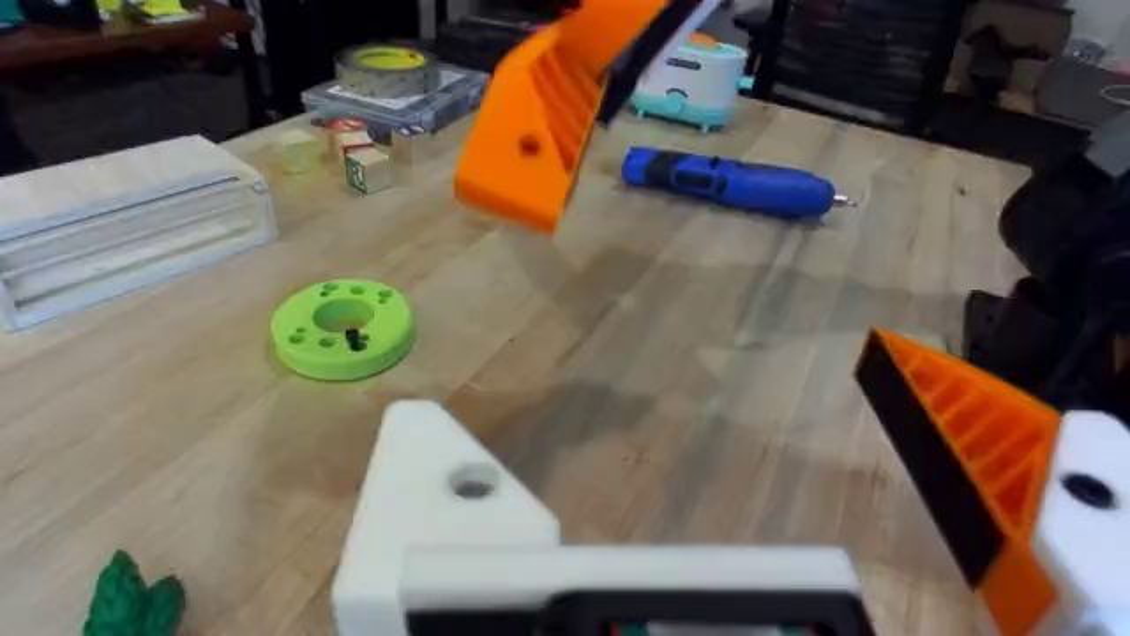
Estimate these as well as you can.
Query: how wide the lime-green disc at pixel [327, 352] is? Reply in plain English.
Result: The lime-green disc at pixel [327, 352] has a width of 8.3 cm.
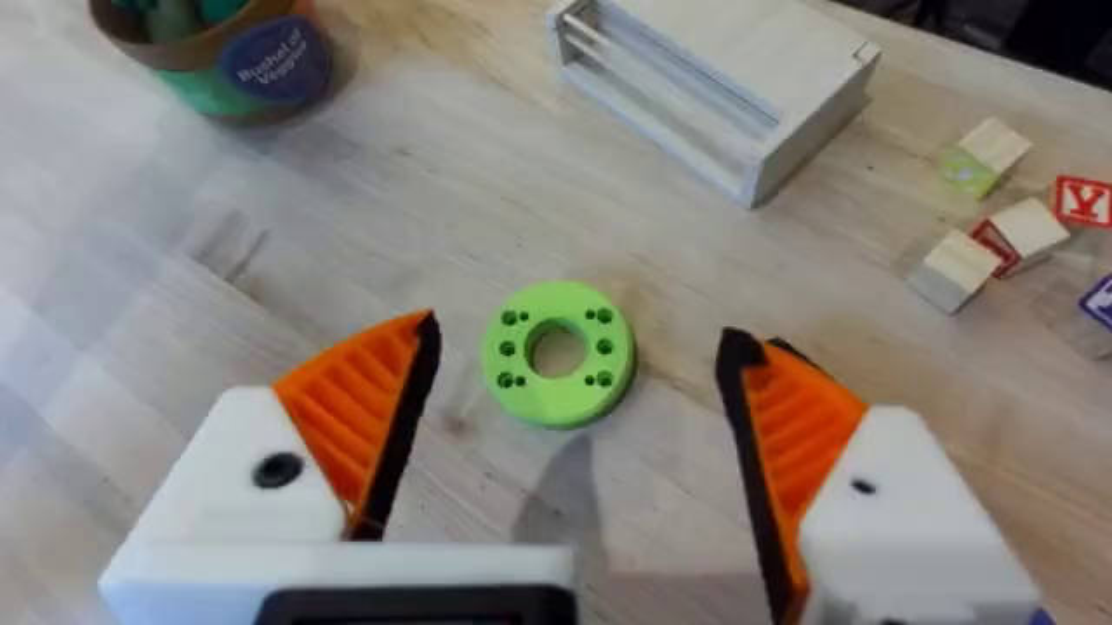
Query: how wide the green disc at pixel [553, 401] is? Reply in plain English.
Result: The green disc at pixel [553, 401] has a width of 8.8 cm.
